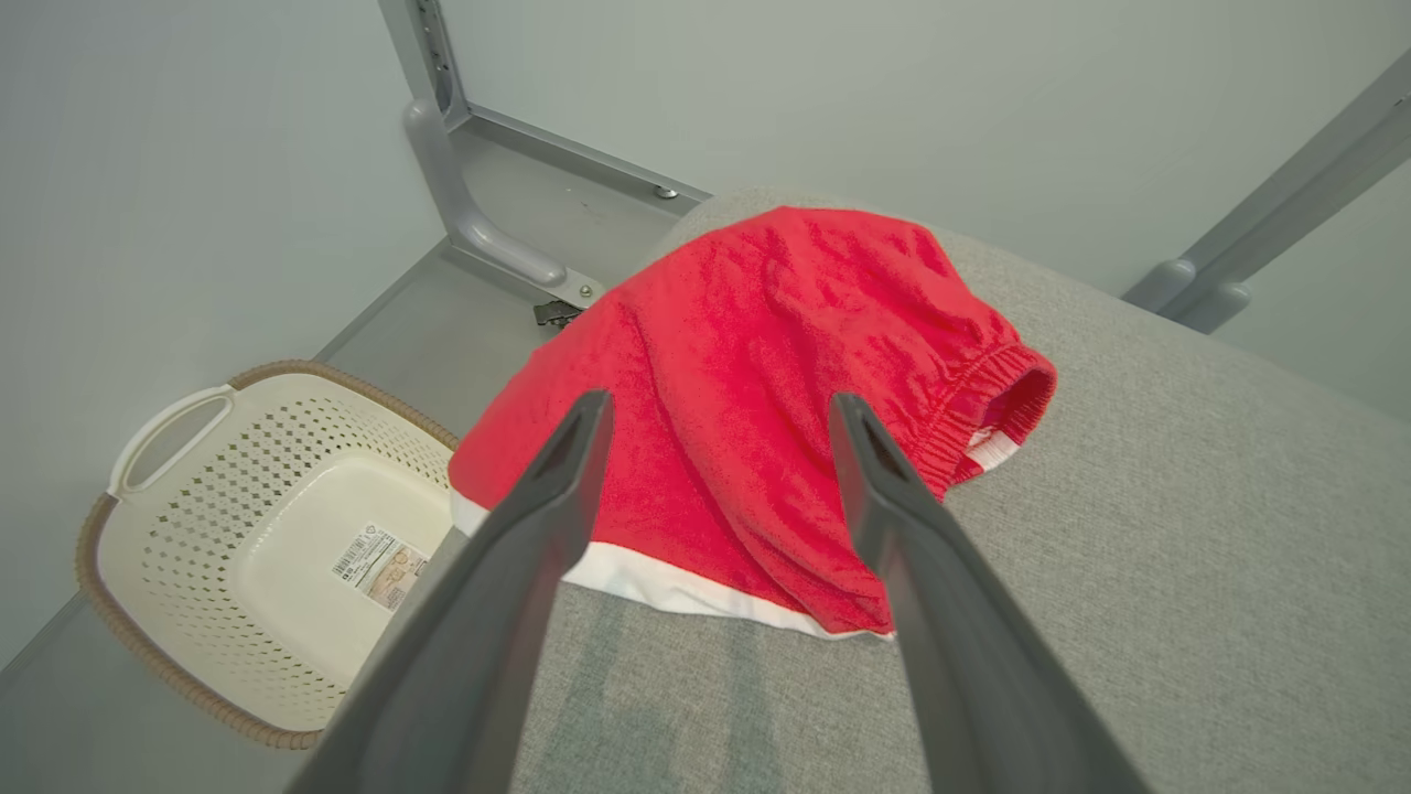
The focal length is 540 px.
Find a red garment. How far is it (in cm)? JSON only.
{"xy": [772, 419], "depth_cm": 23.4}
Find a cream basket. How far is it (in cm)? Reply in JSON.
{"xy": [144, 519], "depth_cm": 43.4}
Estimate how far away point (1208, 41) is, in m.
0.43
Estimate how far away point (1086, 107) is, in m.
0.51
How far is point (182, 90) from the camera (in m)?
0.35
